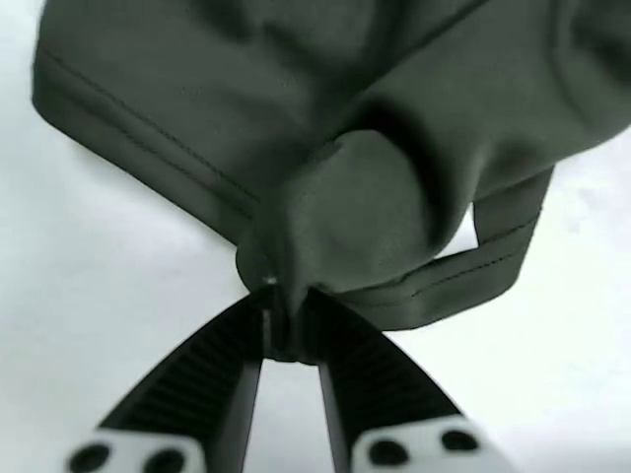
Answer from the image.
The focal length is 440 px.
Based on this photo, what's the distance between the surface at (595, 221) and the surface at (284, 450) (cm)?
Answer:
14.6 centimeters.
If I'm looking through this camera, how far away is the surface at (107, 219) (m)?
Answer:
0.161 meters.
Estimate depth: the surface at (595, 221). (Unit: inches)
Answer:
5.6 inches.
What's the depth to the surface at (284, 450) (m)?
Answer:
0.188 meters.
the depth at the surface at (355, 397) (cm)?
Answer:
9.0 centimeters.
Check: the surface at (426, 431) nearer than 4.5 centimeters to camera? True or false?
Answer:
False.
